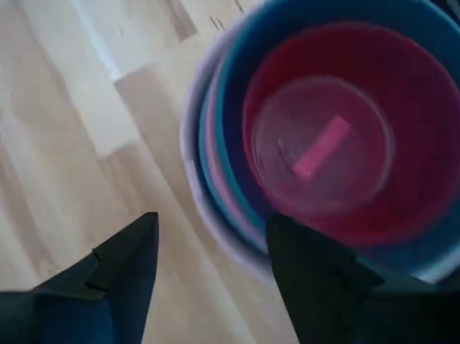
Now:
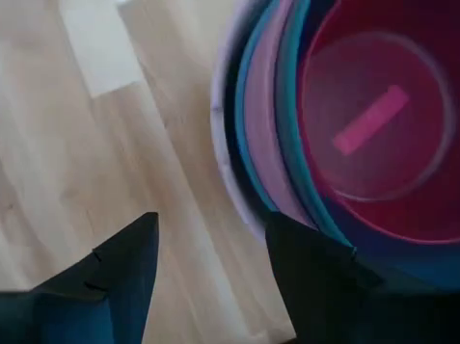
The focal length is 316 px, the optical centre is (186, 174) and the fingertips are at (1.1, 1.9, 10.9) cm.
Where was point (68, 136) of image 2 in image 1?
[86, 196]
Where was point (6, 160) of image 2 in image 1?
[37, 220]
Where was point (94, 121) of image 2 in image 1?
[105, 179]
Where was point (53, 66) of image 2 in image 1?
[68, 138]
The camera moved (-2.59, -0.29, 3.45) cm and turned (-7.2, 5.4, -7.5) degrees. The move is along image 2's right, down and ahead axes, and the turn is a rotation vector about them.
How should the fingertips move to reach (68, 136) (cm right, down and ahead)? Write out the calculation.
Match in image 1: (86, 196)
Lens distortion: small
Corrected for the turn = (86, 196) rotated by (7.2, -5.4, 7.5) degrees = (52, 141)
Disparity in x = 52 − 68 = -16 px
Pixels from centre = 52 − 186 = -134 px
Depth = (focal length × move right − pixels from centre × move ahead) ÷ disparity = (316 × (-2.59) − (-134) × 3.45) ÷ (-16) = (-818.44 − (-462.3)) ÷ (-16) = -356.14 ÷ (-16) = 22.3 cm
Right of the camera = (x − centre x) × depth ÷ focal length = (68 − 186) × 22.3 ÷ 316 = -8.3 cm
Down from the camera = (y − centre y) × depth ÷ focal length = (136 − 174) × 22.3 ÷ 316 = -2.7 cm
From the fingertips = (right, down, depth) − fingertips = (-8.3, -2.7, 22.3) − (1.1, 1.9, 10.9) = (-9.4, -4.6, 11.4) cm
Would the fingertips close on that exact spot? no
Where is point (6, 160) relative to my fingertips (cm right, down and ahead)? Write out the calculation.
Match in image 1: (37, 220)
Lens distortion: small
Corrected for the turn = (37, 220) rotated by (7.2, -5.4, 7.5) degrees = (-2, 159)
Disparity in x = -2 − 6 = -8 px, too small to triangulate
Depth by eye ≈ 21.4 cm
Right of the camera ≈ -12.4 cm
Down from the camera ≈ -0.9 cm
From the fingertips = (right, down, depth) − fingertips = (-12.4, -0.9, 21.4) − (1.1, 1.9, 10.9) = (-13.5, -2.8, 10.5) cm
Would the fingertips close on that exact spot? no
